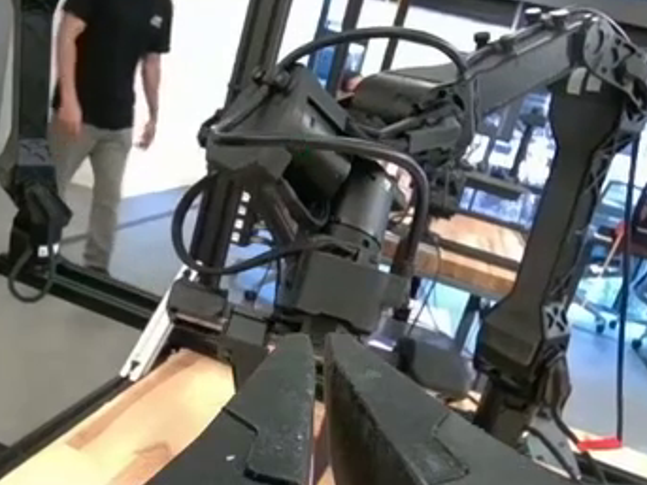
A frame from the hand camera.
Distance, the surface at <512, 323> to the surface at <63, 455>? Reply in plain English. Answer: Going straight from the surface at <512, 323> to the surface at <63, 455> covers 43.2 centimeters.
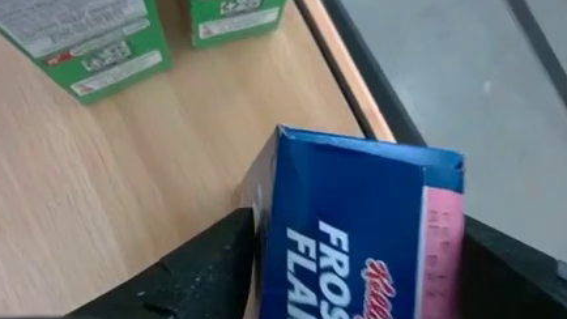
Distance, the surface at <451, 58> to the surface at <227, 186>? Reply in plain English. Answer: Going straight from the surface at <451, 58> to the surface at <227, 186> covers 134.2 centimeters.
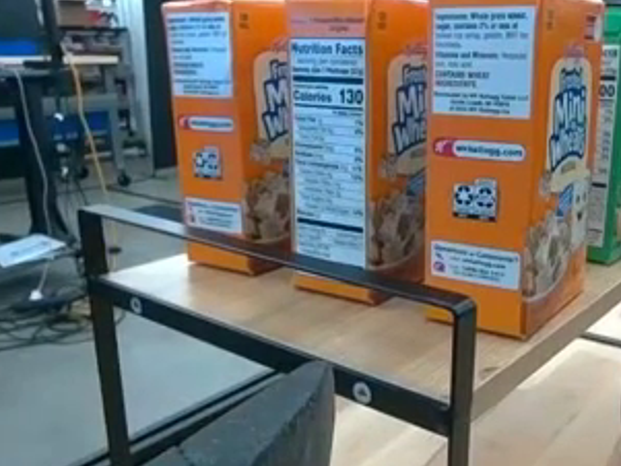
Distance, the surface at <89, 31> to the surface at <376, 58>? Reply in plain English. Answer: Going straight from the surface at <89, 31> to the surface at <376, 58> covers 508.1 centimeters.
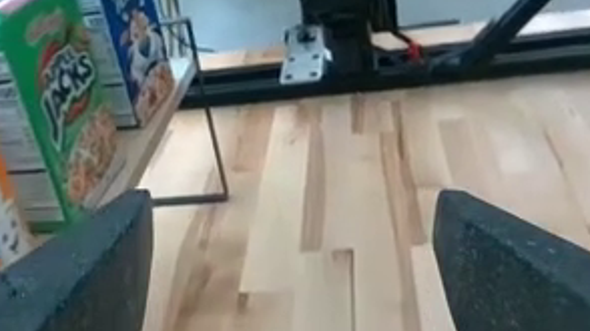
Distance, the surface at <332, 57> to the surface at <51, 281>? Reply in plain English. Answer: Going straight from the surface at <332, 57> to the surface at <51, 281> covers 71.7 centimeters.
